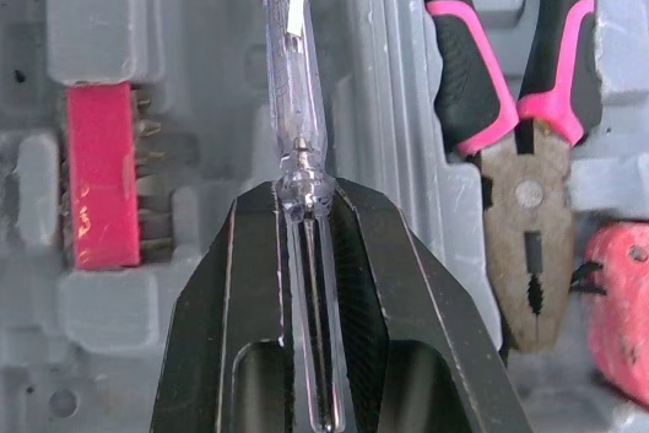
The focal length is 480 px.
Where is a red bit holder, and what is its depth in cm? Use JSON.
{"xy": [617, 253], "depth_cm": 13.3}
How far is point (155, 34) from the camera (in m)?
0.128
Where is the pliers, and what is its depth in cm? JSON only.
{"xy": [519, 142], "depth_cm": 13.4}
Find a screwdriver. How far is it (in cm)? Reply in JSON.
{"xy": [303, 187], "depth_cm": 9.0}
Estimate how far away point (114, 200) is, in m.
0.121
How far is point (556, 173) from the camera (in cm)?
13.3
